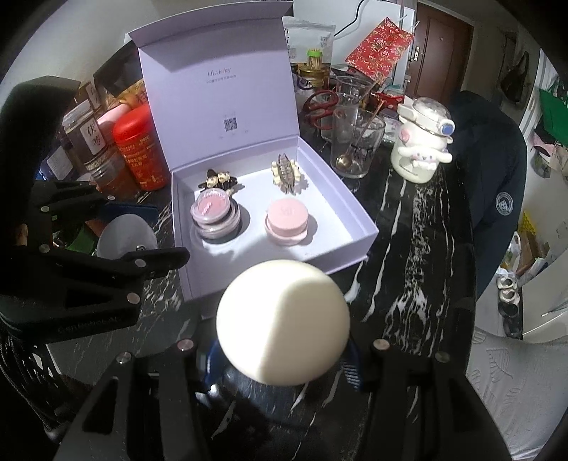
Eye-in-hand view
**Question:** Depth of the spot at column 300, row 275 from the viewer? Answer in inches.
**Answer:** 3.2in or so.

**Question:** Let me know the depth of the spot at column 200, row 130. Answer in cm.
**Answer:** Around 28.4cm.

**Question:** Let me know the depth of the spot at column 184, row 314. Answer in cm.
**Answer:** It's about 24.5cm away.

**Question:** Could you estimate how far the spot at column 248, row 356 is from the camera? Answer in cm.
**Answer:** I'd estimate 6.6cm.

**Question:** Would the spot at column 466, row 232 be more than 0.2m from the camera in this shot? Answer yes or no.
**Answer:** yes

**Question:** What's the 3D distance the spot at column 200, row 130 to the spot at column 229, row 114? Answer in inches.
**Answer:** roughly 2.0in

